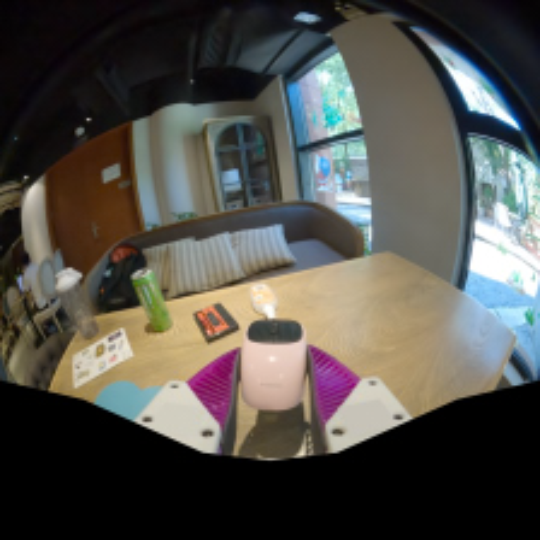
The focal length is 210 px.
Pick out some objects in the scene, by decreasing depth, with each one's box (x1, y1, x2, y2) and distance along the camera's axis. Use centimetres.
- glass door cabinet: [202, 116, 280, 210], 227.8 cm
- brown sofa: [82, 200, 364, 311], 149.9 cm
- striped pillow: [231, 224, 297, 275], 126.7 cm
- striped pillow: [169, 231, 246, 299], 119.1 cm
- black backpack: [99, 243, 147, 313], 105.2 cm
- white and orange object: [251, 282, 277, 318], 51.1 cm
- black and orange box: [193, 304, 239, 342], 45.5 cm
- green can: [130, 268, 171, 333], 40.9 cm
- blue coaster: [94, 381, 162, 419], 25.8 cm

